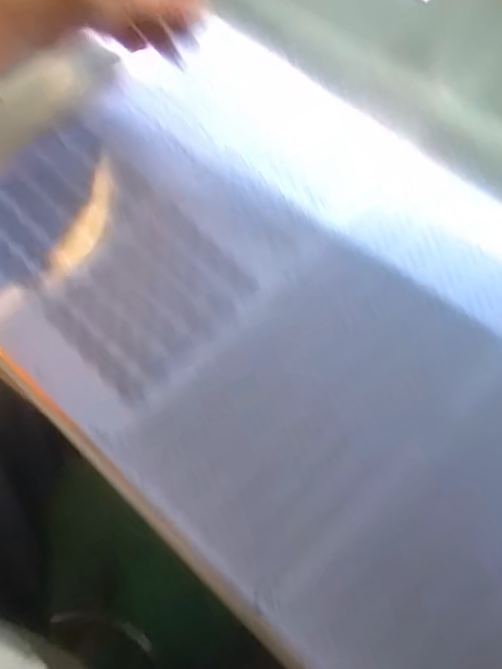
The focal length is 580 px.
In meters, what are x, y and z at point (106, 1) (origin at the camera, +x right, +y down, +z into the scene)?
(-0.099, -0.228, 0.407)

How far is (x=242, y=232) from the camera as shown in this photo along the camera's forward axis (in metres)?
0.412

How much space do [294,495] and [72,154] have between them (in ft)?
0.965

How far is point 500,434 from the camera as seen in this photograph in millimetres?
360

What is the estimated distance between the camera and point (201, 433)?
376 mm

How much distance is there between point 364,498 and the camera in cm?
35.5

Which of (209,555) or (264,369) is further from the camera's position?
(264,369)

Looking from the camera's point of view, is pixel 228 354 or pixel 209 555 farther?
pixel 228 354

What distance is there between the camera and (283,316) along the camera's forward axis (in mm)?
397

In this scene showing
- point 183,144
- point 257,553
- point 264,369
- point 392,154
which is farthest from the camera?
point 392,154

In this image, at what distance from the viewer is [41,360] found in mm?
391

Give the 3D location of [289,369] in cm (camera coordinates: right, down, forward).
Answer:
(2.6, 2.4, 38.6)

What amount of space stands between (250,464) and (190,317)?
107 mm

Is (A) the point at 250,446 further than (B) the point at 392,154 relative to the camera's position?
No

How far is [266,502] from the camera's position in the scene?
0.359 metres

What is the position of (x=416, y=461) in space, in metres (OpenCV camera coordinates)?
(0.104, 0.080, 0.358)

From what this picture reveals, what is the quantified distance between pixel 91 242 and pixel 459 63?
18.58 inches

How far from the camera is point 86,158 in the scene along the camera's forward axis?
1.433 ft

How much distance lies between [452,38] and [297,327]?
42.8cm

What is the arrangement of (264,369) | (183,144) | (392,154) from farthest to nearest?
1. (392,154)
2. (183,144)
3. (264,369)

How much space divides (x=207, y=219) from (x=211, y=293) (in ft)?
0.180

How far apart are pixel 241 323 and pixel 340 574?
0.171 meters

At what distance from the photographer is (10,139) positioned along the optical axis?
457mm
